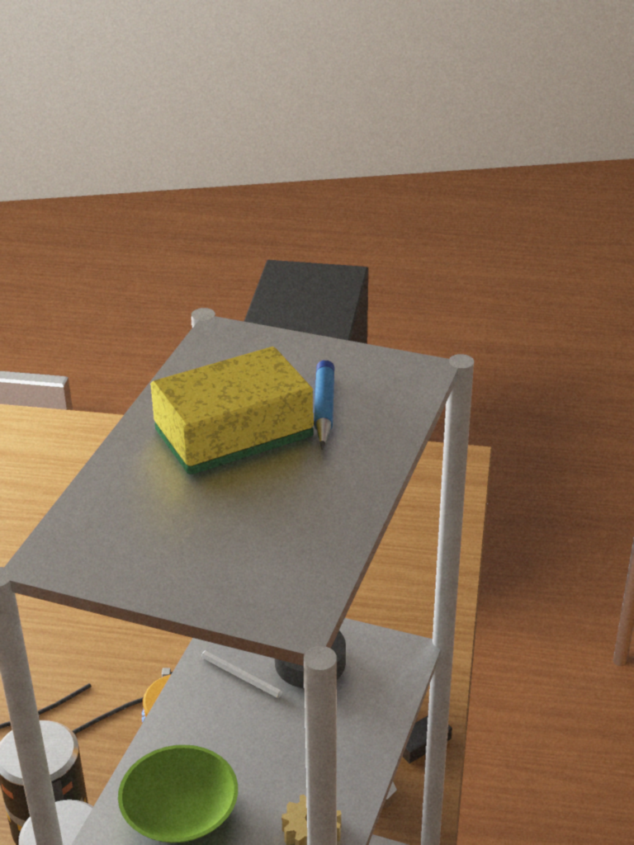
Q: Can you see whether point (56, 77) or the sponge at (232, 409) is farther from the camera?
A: point (56, 77)
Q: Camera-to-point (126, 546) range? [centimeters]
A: 78.3
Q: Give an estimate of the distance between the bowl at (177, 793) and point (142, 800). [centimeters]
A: 2.5
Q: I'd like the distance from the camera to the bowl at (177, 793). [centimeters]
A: 96.9
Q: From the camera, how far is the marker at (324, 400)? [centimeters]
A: 87.6
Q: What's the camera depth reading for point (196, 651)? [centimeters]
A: 108.7
